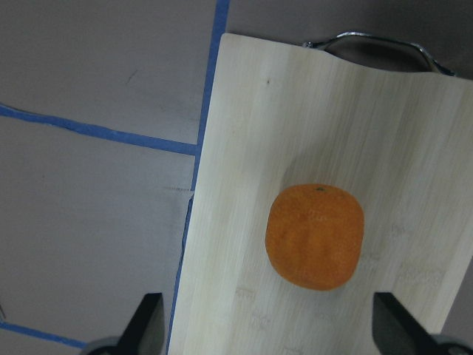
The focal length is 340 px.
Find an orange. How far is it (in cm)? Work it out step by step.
Position in the image: (315, 221)
Opposite edges: (267, 228), (360, 243)
Span in pixels = sqrt((360 - 267)^2 + (243 - 228)^2) = 94 px
Actual span ≈ 6.5 cm
Distance from the camera = focal length * actual span / span in pixels = 340 * 6.5 / 94 = 23.5 cm
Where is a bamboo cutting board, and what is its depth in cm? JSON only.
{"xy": [299, 115], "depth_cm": 27.6}
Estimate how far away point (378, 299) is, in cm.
13.8
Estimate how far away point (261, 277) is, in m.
0.316
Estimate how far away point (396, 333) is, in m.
0.122
